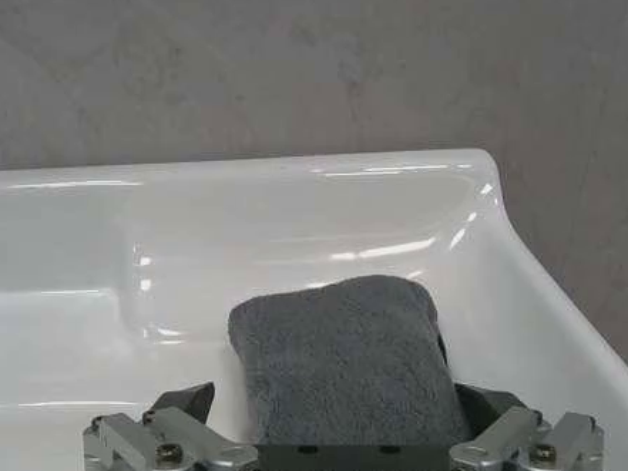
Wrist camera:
Find the towel. Give the pixel, then the depth in inches.
=> 343,352, 8.5 inches
Distance, the spot at 382,394 to the spot at 470,10? Tell me briefly.
=> Straight line: 8.8 inches.
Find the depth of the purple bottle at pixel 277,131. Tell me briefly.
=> I can't find the purple bottle in this picture.
